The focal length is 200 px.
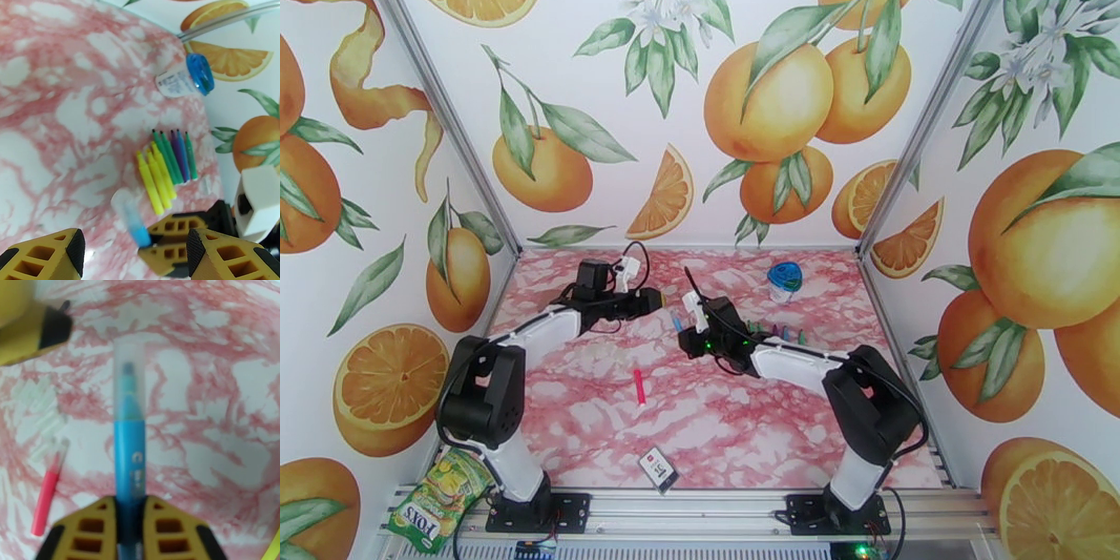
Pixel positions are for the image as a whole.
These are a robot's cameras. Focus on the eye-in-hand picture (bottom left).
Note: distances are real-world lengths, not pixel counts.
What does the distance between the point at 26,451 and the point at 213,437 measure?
9.48 inches

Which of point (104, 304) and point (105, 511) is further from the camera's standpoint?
point (104, 304)

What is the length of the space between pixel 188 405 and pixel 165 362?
59mm

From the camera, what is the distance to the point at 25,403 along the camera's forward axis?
0.871 ft

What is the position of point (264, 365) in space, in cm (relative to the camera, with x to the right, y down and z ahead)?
(14.0, -5.8, 17.2)

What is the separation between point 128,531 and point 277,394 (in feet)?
0.613

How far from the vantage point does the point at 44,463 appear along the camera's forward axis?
21.9 cm

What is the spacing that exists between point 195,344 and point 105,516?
20.2cm

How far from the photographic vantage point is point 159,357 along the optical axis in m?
0.215

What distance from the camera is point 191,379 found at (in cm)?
19.5

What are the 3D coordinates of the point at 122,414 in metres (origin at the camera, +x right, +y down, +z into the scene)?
(-0.008, -0.002, 0.082)

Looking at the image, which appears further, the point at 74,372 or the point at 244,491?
the point at 74,372

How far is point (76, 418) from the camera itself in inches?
8.79

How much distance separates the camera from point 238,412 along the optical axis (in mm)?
169

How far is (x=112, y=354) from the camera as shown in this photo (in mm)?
238

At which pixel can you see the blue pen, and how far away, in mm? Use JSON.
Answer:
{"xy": [129, 454], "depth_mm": 81}

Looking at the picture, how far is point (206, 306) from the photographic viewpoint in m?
0.219

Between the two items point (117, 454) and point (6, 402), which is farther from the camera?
point (6, 402)
